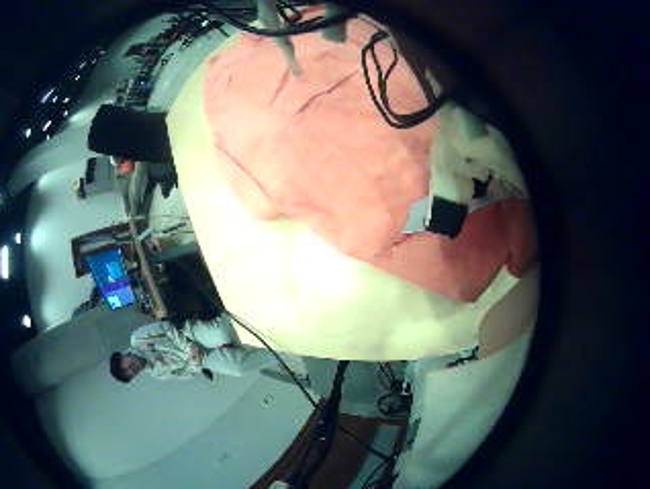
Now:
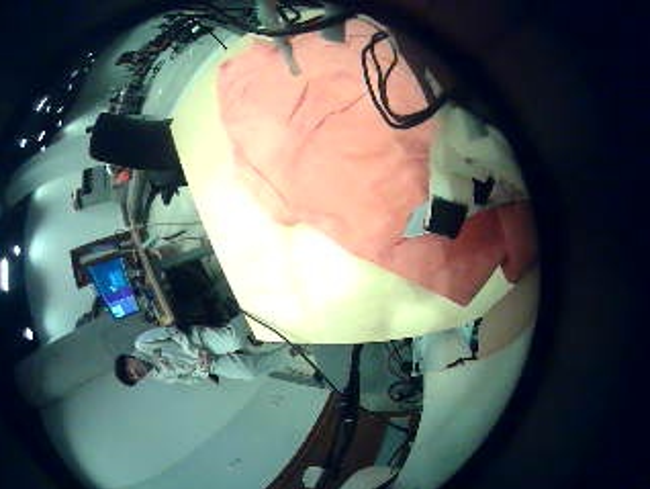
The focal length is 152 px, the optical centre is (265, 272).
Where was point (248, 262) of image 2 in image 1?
[231, 263]
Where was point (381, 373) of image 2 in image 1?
[371, 384]
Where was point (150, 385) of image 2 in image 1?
[144, 381]
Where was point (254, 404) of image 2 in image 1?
[245, 401]
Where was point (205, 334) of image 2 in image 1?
[196, 328]
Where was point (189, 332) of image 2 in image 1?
[181, 326]
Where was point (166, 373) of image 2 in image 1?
[160, 368]
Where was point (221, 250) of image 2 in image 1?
[207, 248]
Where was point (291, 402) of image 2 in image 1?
[282, 401]
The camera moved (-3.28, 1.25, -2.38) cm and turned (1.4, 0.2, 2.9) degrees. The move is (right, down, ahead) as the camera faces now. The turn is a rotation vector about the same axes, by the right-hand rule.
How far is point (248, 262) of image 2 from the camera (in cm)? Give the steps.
Match in image 1: (231, 263)
Lens distortion: small
With the camera's turn undone = (231, 263) rotated by (-1.4, -0.2, -2.9) degrees = (230, 268)
Parallax in x = 230 - 248 = -18 px
Pixels from centre = 230 - 265 = -35 px
Depth = (focal length * move right - pixels from centre * move ahead) / parallax = (152 * (-3.28) - (-35) * (-2.38)) / (-18) = (-498.56 - 83.3) / (-18) = -581.86 / (-18) = 32.3 cm
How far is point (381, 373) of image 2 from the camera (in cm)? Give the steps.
Match in image 1: (371, 384)
Lens distortion: too large to triangulate
Depth ≈ 36.7 cm
